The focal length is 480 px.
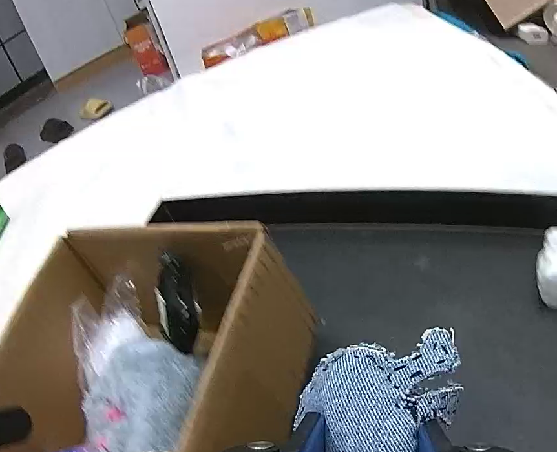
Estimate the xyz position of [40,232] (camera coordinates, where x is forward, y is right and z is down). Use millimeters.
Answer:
(558, -303, -4)

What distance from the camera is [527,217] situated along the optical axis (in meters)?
0.30

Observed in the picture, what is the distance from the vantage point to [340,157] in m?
0.45

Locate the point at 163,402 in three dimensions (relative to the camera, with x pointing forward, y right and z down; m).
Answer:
(0.216, -0.058, 0.082)

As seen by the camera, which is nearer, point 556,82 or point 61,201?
point 556,82

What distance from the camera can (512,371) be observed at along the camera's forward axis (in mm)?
239

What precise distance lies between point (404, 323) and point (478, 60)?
0.37 meters

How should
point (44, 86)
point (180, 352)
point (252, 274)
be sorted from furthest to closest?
point (44, 86) > point (180, 352) > point (252, 274)

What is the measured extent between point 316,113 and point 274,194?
189 millimetres

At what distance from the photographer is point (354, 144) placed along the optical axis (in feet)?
1.50

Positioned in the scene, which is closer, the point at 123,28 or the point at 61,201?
the point at 61,201

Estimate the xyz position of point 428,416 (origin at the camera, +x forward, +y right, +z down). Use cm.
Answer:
(12.2, 4.1, 5.3)

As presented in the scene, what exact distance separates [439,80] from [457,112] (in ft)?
0.23

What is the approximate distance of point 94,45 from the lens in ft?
8.35

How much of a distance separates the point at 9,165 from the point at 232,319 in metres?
2.27

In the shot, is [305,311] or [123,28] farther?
[123,28]

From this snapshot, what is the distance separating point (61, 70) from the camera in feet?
8.44

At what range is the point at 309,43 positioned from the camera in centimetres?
67.9

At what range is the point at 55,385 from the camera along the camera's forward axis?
277 millimetres

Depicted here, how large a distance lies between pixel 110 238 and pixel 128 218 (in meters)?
0.22

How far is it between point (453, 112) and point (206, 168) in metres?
0.26

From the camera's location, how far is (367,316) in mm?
300

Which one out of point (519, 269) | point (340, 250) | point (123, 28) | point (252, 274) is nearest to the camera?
point (252, 274)
